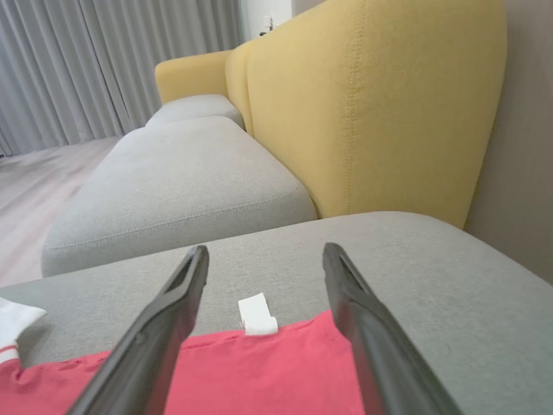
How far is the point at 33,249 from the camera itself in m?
1.135

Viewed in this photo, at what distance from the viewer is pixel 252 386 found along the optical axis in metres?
0.177

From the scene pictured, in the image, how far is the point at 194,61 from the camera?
8.091 ft

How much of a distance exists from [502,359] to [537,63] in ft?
1.630

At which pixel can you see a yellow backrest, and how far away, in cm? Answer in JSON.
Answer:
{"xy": [370, 109], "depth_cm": 46.8}

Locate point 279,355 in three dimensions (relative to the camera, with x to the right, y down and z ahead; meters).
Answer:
(0.002, 0.105, 0.193)

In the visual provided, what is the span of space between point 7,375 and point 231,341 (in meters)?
0.175

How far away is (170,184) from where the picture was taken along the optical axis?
1.993 feet

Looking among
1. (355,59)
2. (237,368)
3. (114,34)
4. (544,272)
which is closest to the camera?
(237,368)

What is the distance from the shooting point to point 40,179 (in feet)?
6.762

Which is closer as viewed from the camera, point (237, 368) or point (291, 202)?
point (237, 368)

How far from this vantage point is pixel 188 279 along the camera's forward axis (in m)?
0.087

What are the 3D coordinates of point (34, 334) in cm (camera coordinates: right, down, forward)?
(-22.6, 11.8, 23.9)

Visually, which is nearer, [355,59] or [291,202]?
[355,59]

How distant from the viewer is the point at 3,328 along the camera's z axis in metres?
0.224

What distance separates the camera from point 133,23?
289.6 cm

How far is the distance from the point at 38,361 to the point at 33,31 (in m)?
3.818

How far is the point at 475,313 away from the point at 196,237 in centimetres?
43.0
